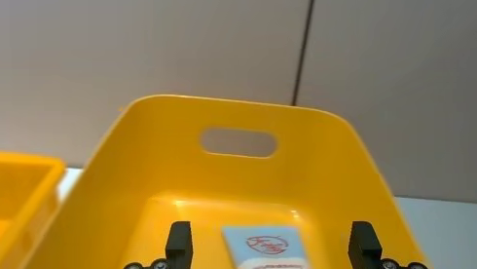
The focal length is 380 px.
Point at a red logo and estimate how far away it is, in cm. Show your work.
Pixel: (265, 245)
Edge pixels: (248, 245), (287, 245)
Size in the image = 287 - 248 = 39 px
Real size ≈ 3.6 cm
Distance = focal length · real size / size in the image = 380 · 3.6 / 39 = 35.1 cm
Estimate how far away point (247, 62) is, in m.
0.385
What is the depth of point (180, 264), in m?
0.150
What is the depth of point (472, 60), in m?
0.379
